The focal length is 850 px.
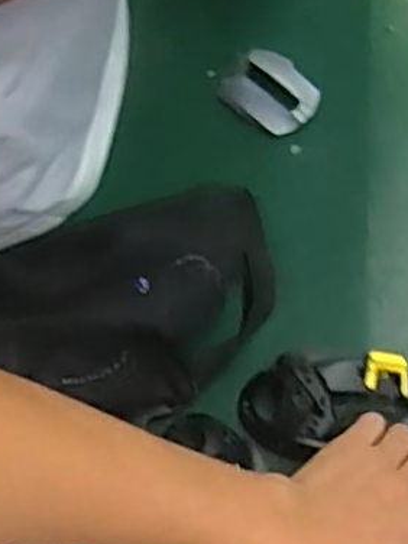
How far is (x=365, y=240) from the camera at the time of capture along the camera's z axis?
24.36 inches

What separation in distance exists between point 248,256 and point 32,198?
0.157 m

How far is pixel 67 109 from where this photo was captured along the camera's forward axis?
1.919ft

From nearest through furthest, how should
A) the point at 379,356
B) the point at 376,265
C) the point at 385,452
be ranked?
the point at 385,452, the point at 379,356, the point at 376,265

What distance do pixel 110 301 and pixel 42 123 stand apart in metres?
0.123

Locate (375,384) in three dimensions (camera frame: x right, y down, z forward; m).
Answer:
(0.112, 0.073, 0.549)

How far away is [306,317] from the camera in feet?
1.992

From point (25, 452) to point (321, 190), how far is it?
0.343m

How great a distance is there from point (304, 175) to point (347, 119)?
0.191 ft

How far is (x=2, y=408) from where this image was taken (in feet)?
1.218

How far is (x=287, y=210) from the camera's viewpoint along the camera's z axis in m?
0.644

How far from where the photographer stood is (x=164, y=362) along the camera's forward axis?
0.568 metres

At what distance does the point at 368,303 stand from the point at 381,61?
0.212 metres

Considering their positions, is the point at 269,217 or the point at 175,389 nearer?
the point at 175,389

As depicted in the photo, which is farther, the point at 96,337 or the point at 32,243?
the point at 32,243

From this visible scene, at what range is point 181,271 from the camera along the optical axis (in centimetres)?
59.4

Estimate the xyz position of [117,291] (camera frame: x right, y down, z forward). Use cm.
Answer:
(-5.6, 1.2, 57.0)

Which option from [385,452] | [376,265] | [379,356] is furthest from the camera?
[376,265]

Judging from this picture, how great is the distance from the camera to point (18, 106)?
0.534 metres

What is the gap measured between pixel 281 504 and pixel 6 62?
29.4 centimetres

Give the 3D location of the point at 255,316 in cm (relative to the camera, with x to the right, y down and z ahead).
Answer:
(3.7, 3.1, 60.3)

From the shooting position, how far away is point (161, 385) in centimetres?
57.4

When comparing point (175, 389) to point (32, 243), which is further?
point (32, 243)
